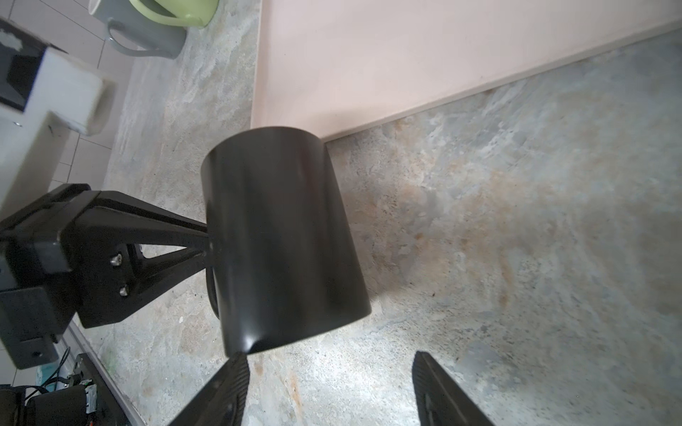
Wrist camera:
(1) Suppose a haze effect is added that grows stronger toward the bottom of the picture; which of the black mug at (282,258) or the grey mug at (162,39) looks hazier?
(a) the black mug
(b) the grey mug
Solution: a
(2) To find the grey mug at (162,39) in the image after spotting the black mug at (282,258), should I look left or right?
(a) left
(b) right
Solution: a
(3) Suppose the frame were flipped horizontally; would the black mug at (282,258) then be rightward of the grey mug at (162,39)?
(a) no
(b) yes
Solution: a
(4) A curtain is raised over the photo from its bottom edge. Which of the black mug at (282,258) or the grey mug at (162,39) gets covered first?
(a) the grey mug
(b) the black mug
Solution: b
